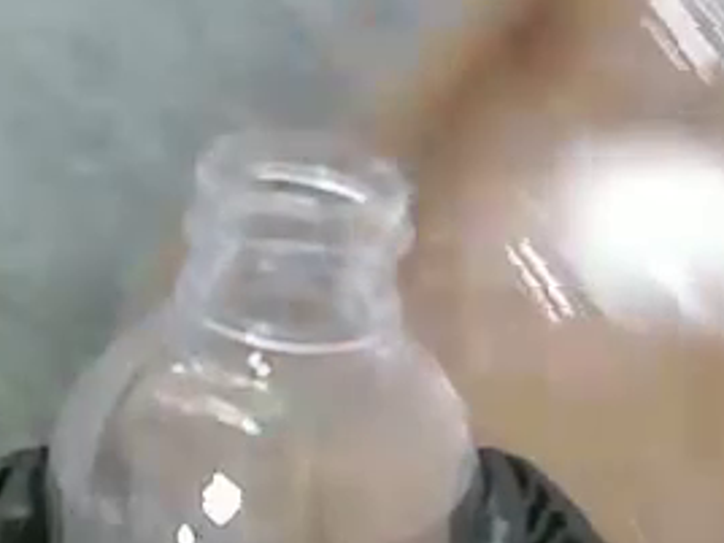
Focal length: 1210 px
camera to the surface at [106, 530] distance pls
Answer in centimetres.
about 12.5 centimetres
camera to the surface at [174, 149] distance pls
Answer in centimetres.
about 28.6 centimetres
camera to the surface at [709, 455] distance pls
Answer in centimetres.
about 29.2 centimetres
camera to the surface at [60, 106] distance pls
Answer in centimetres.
about 28.2 centimetres
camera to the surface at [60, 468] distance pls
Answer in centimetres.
about 12.6 centimetres
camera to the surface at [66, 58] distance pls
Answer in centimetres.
about 28.6 centimetres
